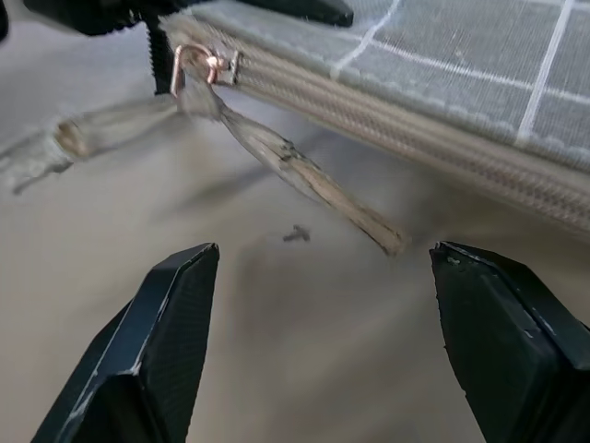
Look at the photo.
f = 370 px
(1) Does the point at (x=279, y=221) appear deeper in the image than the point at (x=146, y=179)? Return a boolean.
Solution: False
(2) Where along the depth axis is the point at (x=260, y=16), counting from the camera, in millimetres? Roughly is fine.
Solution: It's about 104 mm away.
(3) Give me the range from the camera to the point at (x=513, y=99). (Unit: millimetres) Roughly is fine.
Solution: Its depth is about 84 mm.
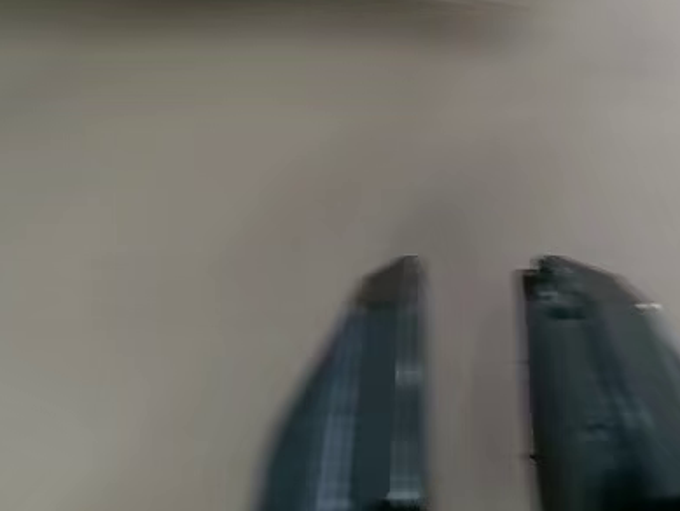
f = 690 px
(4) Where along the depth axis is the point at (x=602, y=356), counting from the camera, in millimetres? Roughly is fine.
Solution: It's about 68 mm away.
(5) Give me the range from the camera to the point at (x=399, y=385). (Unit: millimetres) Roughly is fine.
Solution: Its depth is about 69 mm.
